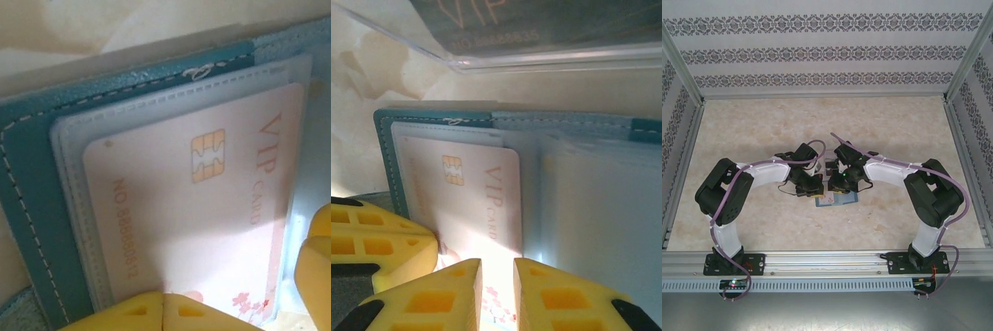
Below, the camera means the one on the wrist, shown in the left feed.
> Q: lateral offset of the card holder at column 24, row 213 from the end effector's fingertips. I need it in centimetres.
left: 2.6
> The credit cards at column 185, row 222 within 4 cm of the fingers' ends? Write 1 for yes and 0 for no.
1
